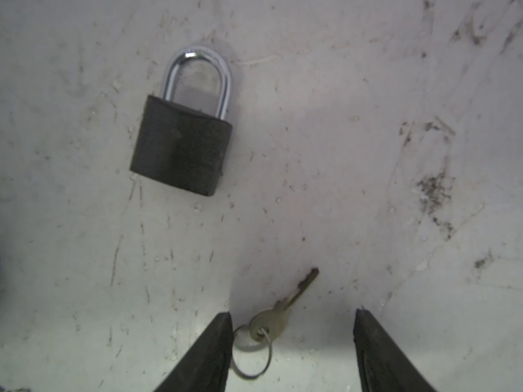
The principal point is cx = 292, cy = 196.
<question>How many mm is the key from the camera along each axis? The axes are x forward, y left, z up; give signed x, y, z.</question>
<answer>100, 9, -52</answer>
<question>Output the position of the padlock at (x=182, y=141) minus the position of the fingertips, along camera axes x forward, y left, z up, in mm.</question>
<answer>-10, 40, 69</answer>
